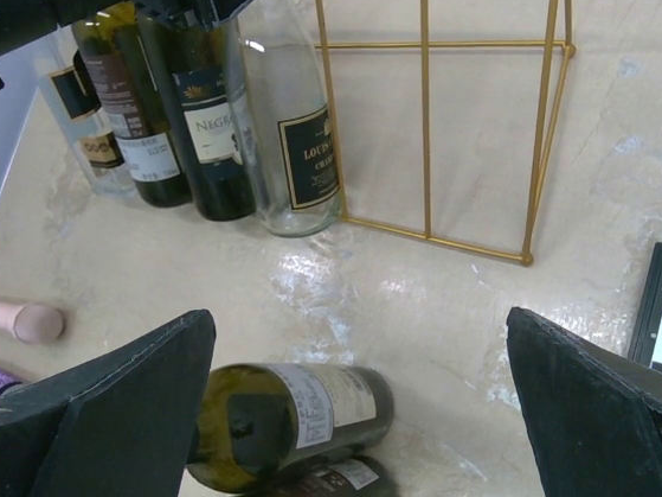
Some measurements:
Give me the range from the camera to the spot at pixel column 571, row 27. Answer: 18 in.
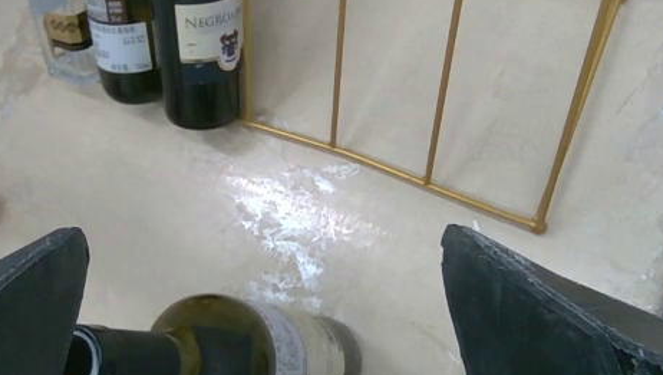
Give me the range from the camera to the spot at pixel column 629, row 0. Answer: 20 in.
